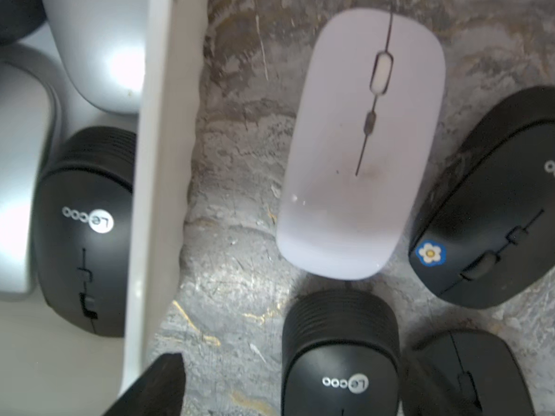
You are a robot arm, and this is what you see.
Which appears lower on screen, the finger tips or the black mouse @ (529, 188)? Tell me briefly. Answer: In the picture, the finger tips appear lower than the black mouse @ (529, 188).
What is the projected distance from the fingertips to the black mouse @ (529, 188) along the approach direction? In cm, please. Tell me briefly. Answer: Approximately 4.9 cm.
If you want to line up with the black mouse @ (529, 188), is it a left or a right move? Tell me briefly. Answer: Hmm, right.
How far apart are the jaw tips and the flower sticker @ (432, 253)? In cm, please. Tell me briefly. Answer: About 8.1 cm straight-line.
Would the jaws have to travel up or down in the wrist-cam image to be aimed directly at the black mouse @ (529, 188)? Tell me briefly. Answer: Up, as the camera sees it.
